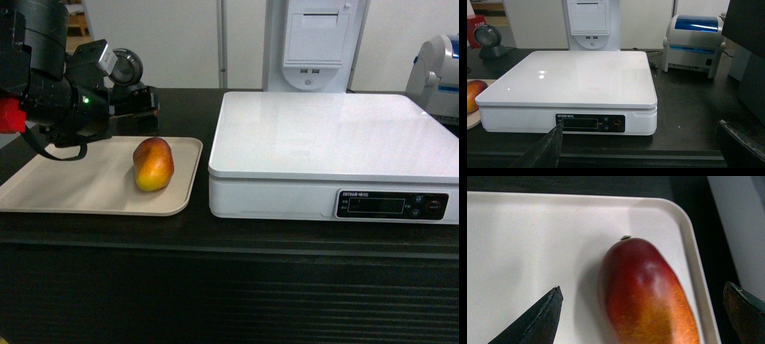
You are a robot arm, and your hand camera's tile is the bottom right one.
### What side-to-side motion aligns the claw with the mango near (646, 300)? Reply in plain English.
Best guess: 0.5 cm right.

### Distance the end effector must still advance to draw level with the mango near (646, 300)? Reply in plain English.
Around 1.5 cm to go.

